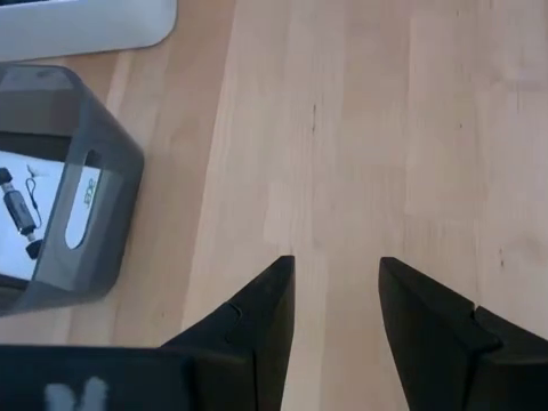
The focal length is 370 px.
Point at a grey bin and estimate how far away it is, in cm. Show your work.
Position in the image: (95, 217)
Opposite edges: (33, 65), (33, 309)
Apparent span = 309 - 65 = 244 px
Real span ≈ 13.5 cm
Depth = focal length × real span / apparent span = 370 × 13.5 / 244 = 20.5 cm
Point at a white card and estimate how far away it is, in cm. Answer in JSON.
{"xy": [6, 206], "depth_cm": 25.2}
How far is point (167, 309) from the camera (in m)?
0.241
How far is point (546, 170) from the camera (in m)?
0.236
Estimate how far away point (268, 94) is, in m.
0.274
